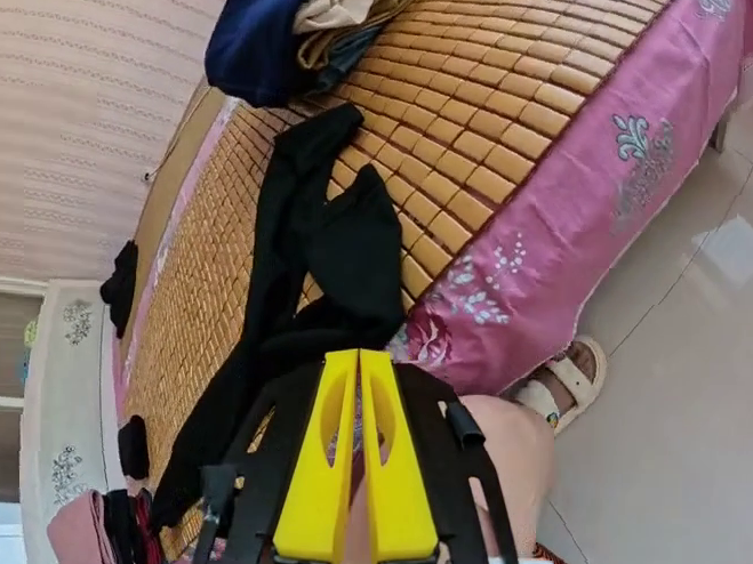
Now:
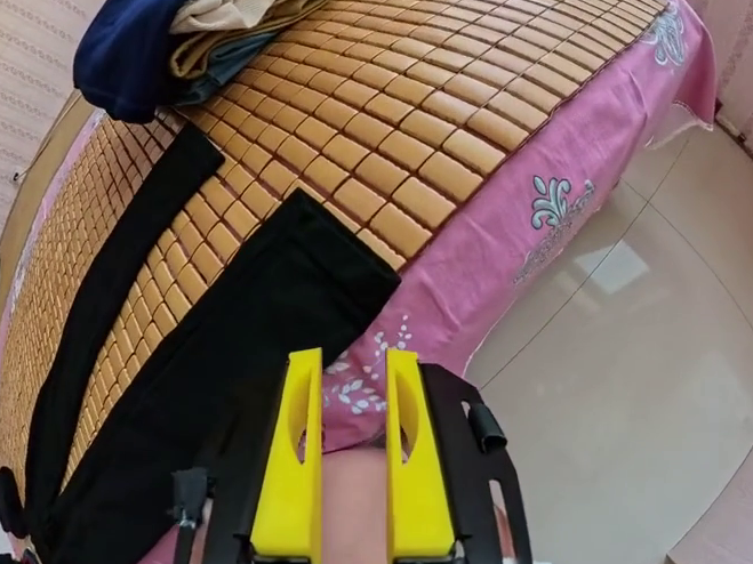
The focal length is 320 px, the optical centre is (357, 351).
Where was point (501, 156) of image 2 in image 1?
[581, 100]
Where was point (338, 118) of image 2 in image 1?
[448, 87]
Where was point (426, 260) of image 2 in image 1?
[533, 187]
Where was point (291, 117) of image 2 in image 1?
[409, 91]
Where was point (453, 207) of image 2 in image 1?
[549, 142]
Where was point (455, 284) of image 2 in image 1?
[559, 207]
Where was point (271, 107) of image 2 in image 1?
[390, 86]
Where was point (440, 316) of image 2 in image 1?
[549, 235]
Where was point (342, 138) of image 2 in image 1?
[453, 102]
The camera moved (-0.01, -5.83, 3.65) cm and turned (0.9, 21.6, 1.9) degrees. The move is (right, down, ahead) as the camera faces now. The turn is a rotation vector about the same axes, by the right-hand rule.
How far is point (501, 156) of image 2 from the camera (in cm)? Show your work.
In image 1: (581, 100)
Lens distortion: too large to triangulate
Depth: about 15.0 cm
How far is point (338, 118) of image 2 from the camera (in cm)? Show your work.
In image 1: (448, 87)
Lens distortion: too large to triangulate
Depth: about 19.5 cm
